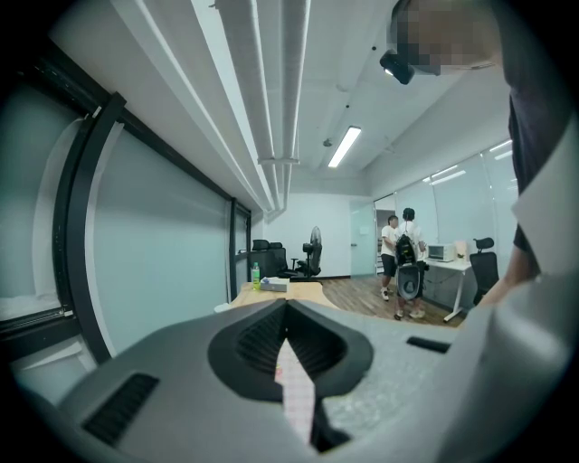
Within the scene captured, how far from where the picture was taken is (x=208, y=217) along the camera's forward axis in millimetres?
1276

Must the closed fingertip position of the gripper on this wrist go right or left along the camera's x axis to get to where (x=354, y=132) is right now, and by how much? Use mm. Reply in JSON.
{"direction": "right", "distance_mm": 961}

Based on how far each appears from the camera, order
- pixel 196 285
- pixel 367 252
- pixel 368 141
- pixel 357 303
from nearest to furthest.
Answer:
pixel 196 285 < pixel 357 303 < pixel 368 141 < pixel 367 252

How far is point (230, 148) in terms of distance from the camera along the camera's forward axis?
1.00m

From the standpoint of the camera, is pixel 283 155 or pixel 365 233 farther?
pixel 365 233

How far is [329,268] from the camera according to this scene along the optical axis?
11.643 ft

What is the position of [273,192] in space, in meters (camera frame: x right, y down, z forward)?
(-0.260, -0.656, 2.213)

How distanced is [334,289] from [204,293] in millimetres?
2586

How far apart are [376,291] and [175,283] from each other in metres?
3.34

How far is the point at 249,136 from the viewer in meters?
1.01

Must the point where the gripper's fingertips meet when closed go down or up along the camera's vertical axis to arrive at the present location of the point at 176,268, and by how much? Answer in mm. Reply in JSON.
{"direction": "down", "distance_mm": 217}

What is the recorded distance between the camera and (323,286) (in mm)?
3055

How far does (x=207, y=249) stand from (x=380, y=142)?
3.84 m

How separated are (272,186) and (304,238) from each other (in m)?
1.90

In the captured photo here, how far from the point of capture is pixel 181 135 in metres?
0.54

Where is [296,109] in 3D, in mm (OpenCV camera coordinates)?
(43, -756, 681)

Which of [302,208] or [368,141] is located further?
[302,208]

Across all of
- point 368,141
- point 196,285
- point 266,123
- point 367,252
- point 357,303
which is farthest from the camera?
point 367,252

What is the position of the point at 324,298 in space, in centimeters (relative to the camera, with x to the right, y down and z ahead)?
(26.3, 50.8, 94.9)

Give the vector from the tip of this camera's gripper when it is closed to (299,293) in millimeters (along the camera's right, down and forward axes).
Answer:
(79, 456, 949)

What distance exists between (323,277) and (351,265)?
0.85 meters

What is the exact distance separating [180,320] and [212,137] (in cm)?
130.1

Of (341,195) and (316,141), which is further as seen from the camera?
(341,195)

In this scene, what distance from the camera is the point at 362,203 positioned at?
12.057ft

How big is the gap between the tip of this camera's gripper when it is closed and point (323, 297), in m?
1.00

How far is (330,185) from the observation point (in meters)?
3.70

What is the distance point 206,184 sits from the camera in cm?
116.4
